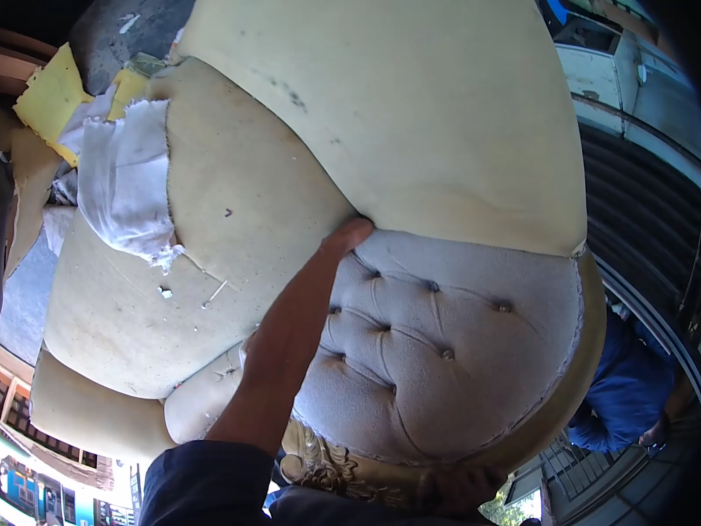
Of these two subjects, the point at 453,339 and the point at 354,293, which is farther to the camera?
the point at 354,293

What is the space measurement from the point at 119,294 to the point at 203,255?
215 millimetres

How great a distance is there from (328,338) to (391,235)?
0.715 ft

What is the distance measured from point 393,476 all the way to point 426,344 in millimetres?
211

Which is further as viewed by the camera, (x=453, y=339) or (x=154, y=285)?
(x=154, y=285)

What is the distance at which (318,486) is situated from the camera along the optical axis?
1.167 feet

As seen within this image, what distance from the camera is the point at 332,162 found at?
41.8 cm

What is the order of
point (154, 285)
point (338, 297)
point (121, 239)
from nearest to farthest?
point (121, 239) < point (154, 285) < point (338, 297)

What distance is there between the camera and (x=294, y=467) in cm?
40.2

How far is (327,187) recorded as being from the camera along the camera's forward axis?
0.46 m

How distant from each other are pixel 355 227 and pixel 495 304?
0.847 ft

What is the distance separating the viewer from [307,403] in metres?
0.42

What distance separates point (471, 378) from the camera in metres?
0.29

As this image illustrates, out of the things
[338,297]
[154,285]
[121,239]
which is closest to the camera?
[121,239]

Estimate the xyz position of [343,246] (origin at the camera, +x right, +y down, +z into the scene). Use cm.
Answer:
(-1.2, -2.6, 43.3)

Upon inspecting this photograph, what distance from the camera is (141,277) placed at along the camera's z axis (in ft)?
1.26

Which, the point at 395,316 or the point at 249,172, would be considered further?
the point at 395,316

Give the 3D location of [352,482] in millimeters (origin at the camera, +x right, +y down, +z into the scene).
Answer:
(16, 358, 332)

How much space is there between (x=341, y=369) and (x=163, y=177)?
42.8 cm

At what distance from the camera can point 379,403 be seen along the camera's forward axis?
0.35m

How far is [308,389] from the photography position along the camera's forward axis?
0.43 meters

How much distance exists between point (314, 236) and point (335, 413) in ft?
1.02

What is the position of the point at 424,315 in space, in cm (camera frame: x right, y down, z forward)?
(11.2, 7.7, 39.0)
